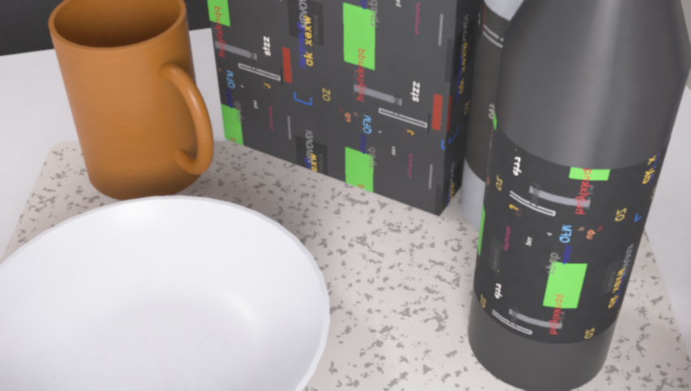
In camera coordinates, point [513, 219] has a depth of sixteen inches.
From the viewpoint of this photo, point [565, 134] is fourteen inches away.
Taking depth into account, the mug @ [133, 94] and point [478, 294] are nine inches apart.
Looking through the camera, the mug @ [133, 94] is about twenty inches away.
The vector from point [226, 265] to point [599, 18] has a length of eleven inches.
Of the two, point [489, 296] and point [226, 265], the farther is point [226, 265].
